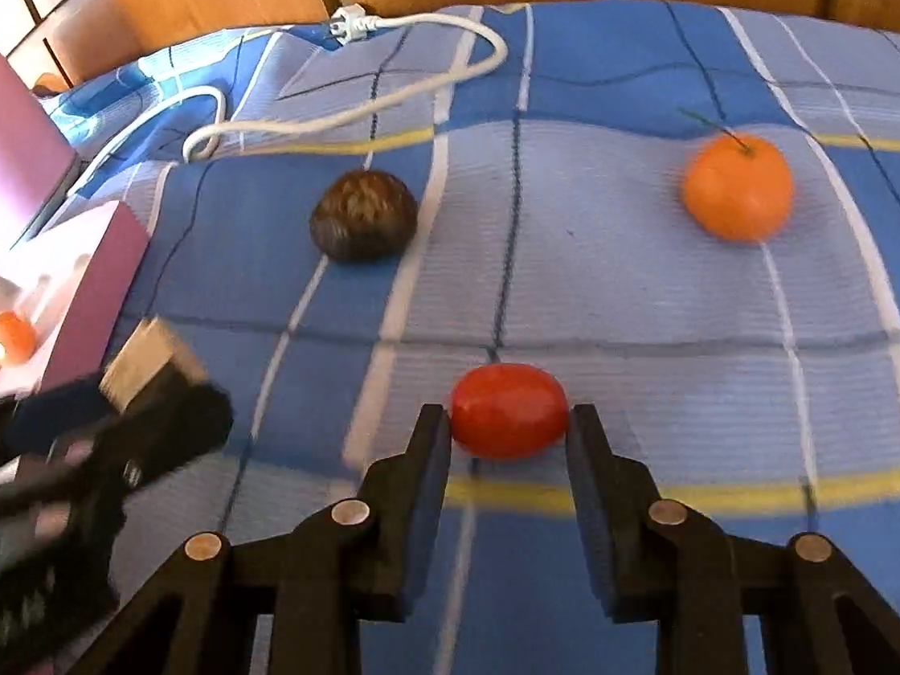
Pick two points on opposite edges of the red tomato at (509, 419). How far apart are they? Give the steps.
True size ~ 2.4 cm
Edges: (506, 364), (512, 460)
Size in the image = sqrt((512 - 506)**2 + (460 - 364)**2) = 96 px
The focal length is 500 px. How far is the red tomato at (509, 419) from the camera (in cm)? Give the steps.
Distance from the camera = focal length * true size / size in the image = 500 * 2.4 / 96 = 12.5 cm
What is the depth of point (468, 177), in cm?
20.1
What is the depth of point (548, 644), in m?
0.096
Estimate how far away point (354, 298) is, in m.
0.176
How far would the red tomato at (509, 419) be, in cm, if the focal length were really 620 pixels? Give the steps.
Distance from the camera = focal length * true size / size in the image = 620 * 2.4 / 96 = 15.5 cm
